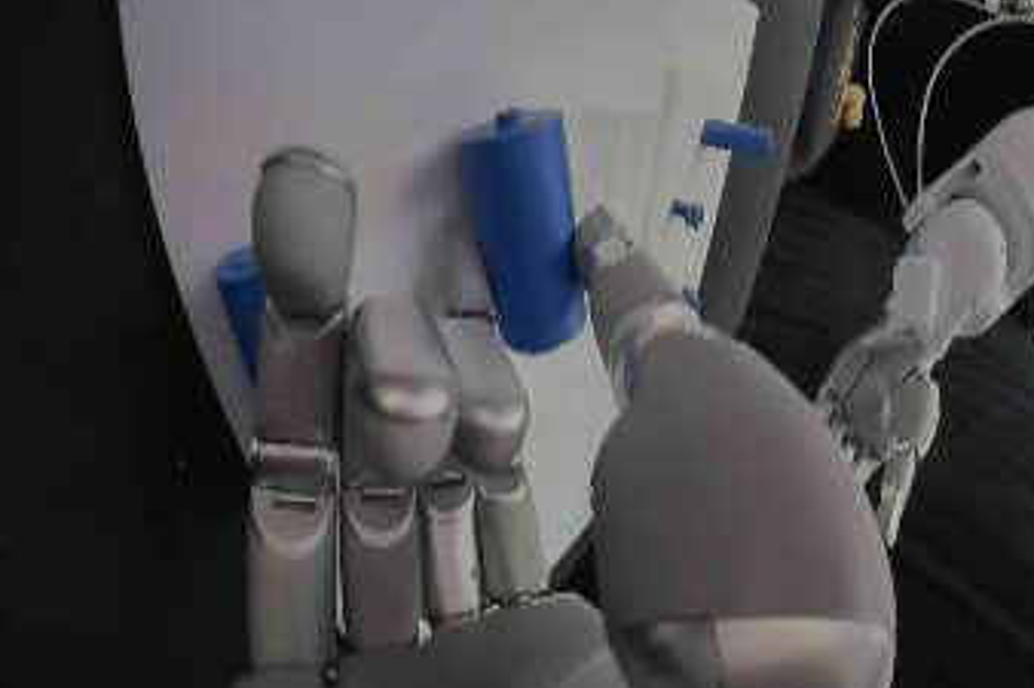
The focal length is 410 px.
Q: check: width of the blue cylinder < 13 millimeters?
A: no
